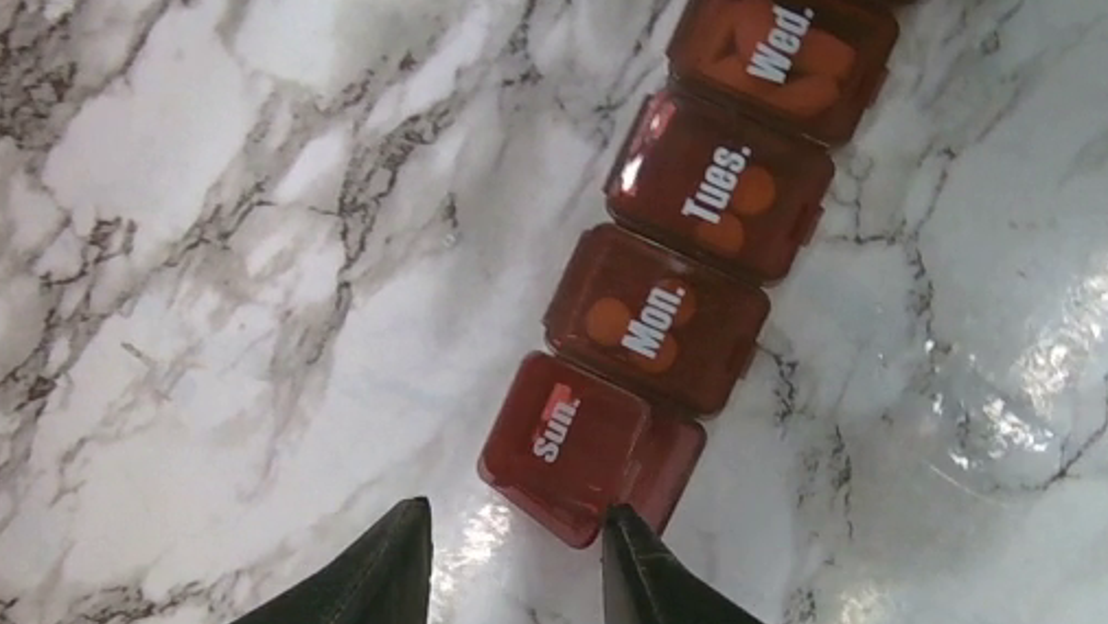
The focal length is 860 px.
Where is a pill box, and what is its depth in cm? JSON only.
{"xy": [728, 189], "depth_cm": 17.0}
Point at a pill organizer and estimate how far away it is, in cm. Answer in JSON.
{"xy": [787, 36], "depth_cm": 16.8}
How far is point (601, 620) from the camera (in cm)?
19.3
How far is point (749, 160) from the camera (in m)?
0.17
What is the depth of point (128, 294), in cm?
20.8
